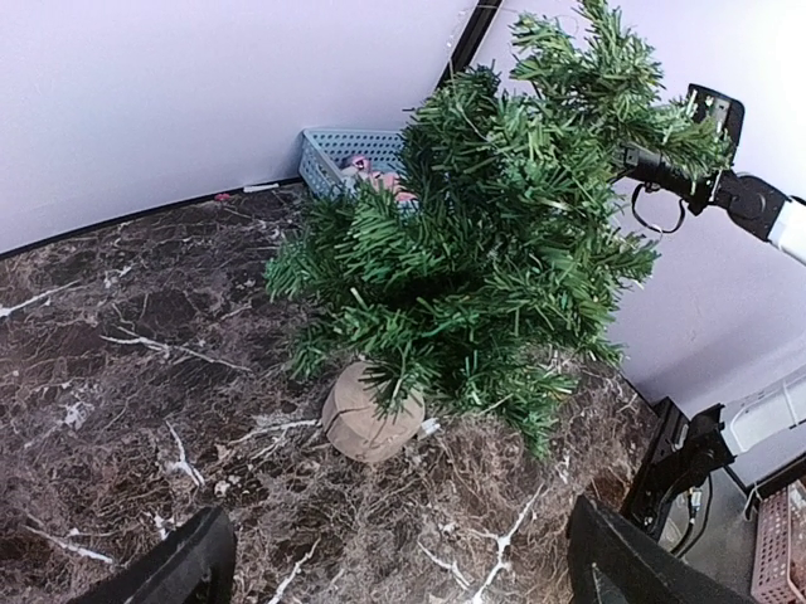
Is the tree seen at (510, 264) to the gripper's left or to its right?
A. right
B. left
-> A
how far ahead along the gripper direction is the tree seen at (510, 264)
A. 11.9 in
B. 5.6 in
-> B
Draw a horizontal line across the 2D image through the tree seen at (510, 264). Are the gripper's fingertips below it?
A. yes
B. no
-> A
